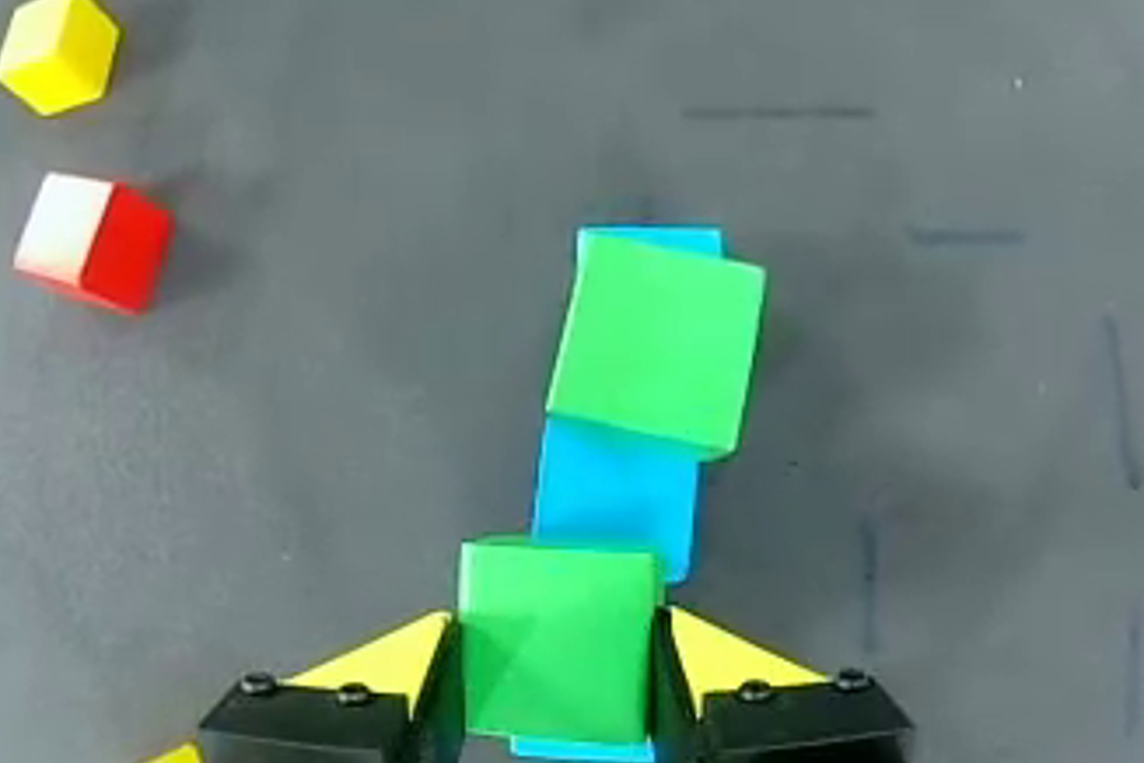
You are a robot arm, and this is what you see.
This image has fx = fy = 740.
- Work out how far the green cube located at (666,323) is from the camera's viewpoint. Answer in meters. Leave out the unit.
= 0.114
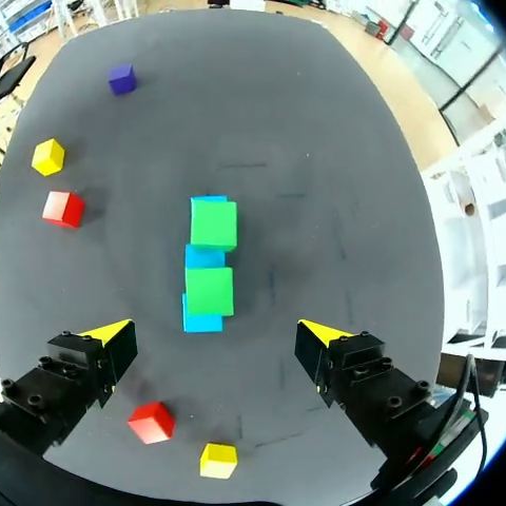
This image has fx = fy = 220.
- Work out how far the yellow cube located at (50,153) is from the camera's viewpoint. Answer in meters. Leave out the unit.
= 0.178
